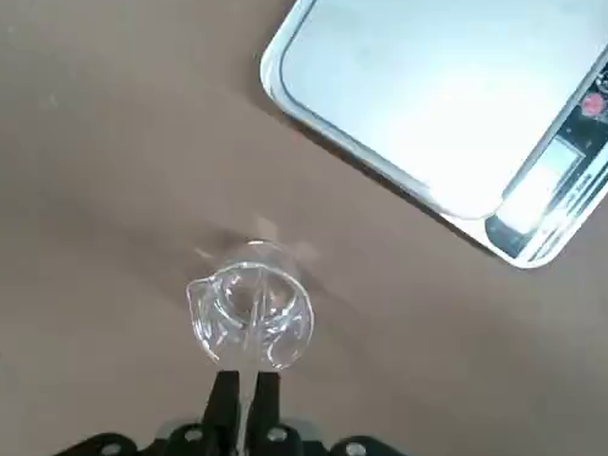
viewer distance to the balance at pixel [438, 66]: 10 inches
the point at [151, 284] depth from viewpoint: 12 inches
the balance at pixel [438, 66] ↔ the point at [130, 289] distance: 9 inches
